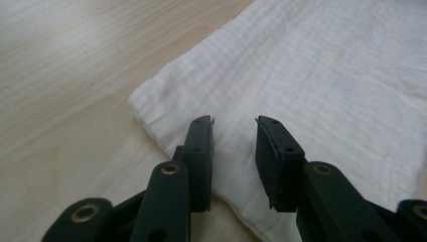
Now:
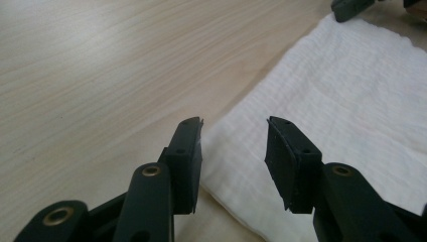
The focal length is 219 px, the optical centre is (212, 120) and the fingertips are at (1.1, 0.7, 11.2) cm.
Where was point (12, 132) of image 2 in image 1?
out of view
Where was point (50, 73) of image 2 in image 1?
out of view
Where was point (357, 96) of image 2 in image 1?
[345, 39]
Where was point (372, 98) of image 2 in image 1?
[363, 41]
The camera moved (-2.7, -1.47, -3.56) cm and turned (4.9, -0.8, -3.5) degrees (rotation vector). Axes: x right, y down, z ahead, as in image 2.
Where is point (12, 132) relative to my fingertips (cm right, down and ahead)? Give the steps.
Same point in image 1: out of view, so can't triangulate
Depth ≈ 13.5 cm
Right of the camera ≈ -12.5 cm
Down from the camera ≈ 0.8 cm
Offset = (right, down, depth) − fingertips = (-12.5, 0.8, 13.5) − (1.1, 0.7, 11.2) = (-13.6, 0.1, 2.3) cm
Between the fingers? no
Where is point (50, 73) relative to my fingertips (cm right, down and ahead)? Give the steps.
Same point in image 1: out of view, so can't triangulate
Depth ≈ 16.3 cm
Right of the camera ≈ -12.2 cm
Down from the camera ≈ -3.6 cm
Offset = (right, down, depth) − fingertips = (-12.2, -3.6, 16.3) − (1.1, 0.7, 11.2) = (-13.3, -4.3, 5.1) cm
Between the fingers? no
